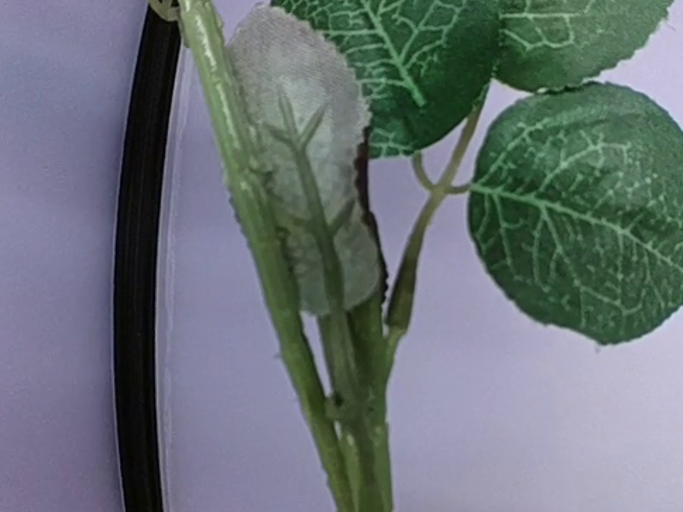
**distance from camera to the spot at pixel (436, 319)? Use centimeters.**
35.2

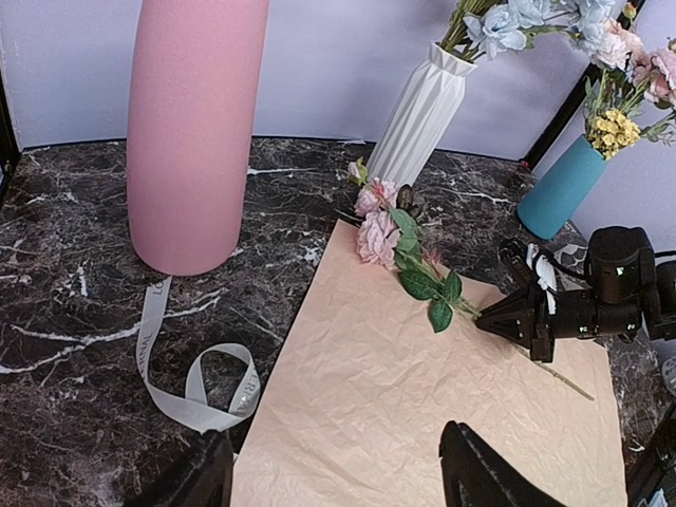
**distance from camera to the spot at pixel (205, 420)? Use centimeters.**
26.1

